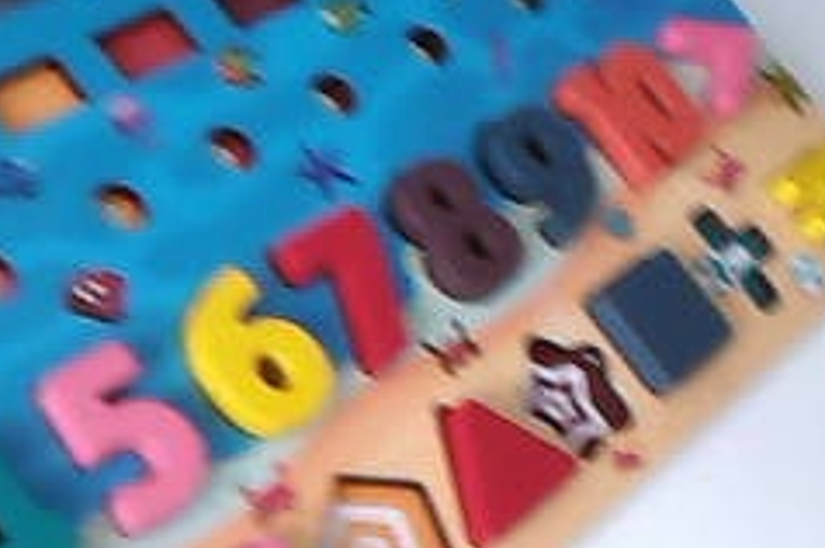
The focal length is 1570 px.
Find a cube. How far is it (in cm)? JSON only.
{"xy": [656, 320], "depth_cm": 44.4}
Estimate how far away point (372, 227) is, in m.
0.428
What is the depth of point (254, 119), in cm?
42.8
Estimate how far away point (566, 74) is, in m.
0.469
